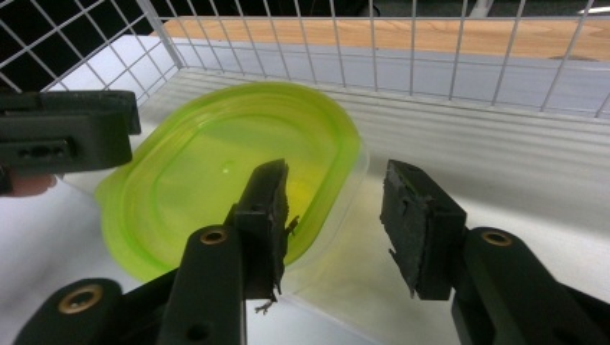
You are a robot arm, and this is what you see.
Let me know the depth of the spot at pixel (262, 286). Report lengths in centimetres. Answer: About 7.5 centimetres from the camera.
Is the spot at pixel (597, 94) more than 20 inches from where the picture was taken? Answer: Nope.
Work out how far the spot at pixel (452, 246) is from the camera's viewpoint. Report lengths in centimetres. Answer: The depth is 7.5 centimetres.
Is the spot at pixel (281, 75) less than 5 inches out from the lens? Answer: Nope.
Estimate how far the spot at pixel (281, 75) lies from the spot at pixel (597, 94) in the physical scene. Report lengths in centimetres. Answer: I'd say 21.8 centimetres.
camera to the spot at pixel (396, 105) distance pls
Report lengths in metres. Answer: The depth is 0.215 metres.
